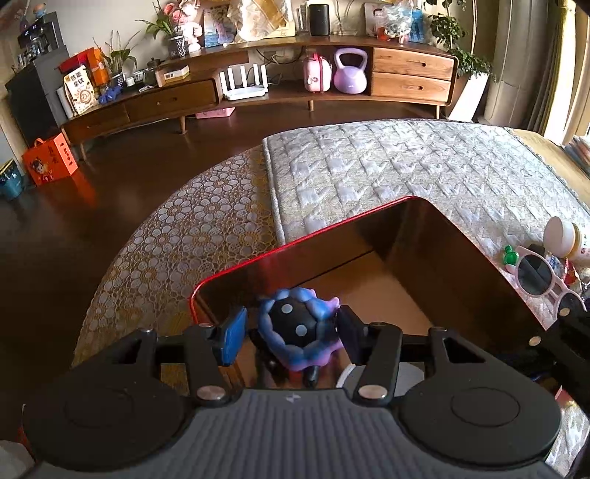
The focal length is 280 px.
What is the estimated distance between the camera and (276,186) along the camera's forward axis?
303 millimetres

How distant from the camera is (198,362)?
73 mm

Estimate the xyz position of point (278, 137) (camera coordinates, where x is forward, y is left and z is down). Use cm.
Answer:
(37.6, 2.0, -15.5)

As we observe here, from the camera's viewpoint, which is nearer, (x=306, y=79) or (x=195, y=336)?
(x=195, y=336)

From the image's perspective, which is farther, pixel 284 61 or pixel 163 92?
pixel 284 61

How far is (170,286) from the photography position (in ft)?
0.774

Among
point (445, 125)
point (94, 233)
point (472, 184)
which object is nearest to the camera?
point (472, 184)

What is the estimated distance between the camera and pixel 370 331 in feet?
0.325

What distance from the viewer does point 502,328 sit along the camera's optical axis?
0.150m

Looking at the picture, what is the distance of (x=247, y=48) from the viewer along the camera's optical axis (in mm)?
1178

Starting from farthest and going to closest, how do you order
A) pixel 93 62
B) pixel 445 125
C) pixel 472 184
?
1. pixel 93 62
2. pixel 445 125
3. pixel 472 184

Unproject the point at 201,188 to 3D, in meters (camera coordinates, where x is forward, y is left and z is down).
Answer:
(0.327, 0.113, -0.071)

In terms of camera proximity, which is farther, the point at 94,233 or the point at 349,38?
the point at 349,38

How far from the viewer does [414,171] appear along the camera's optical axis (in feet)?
1.043

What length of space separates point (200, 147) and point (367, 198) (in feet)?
4.365

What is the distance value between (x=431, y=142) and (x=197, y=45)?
1.578 m

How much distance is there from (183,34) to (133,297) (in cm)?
165.5

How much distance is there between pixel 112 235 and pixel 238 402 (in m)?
1.236

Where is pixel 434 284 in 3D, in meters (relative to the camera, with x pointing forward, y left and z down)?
(0.206, -0.118, 0.032)

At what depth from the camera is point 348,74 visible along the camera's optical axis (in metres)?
1.248

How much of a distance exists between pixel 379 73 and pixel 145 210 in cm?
135.8

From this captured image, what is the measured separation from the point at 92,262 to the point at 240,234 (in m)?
1.029

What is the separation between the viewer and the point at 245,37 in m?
1.222
